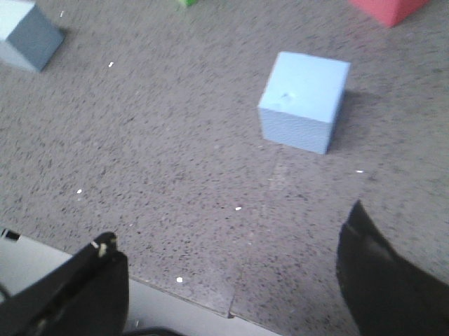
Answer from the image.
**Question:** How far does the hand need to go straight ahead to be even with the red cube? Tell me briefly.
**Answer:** About 291 mm along the axis.

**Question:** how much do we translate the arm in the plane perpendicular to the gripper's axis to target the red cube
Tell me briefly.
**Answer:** 167 mm right and 88 mm up, roughly.

